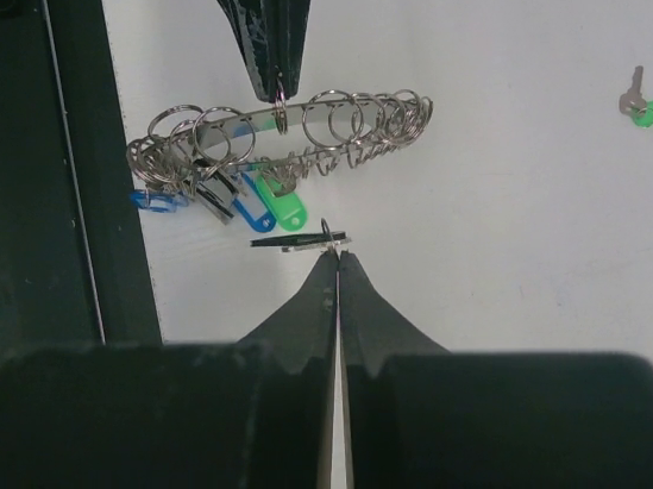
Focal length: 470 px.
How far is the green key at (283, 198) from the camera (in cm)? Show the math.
Physical size ≈ 2.1 cm
Edge pixels: (268, 209), (293, 193)
Size in the image = sqrt((293 - 268)^2 + (209 - 193)^2) = 30 px
Depth = focal length * physical size / size in the image = 470 * 2.1 / 30 = 32.9 cm
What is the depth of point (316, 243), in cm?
33.1
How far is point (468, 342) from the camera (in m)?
0.351
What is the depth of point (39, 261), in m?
0.286
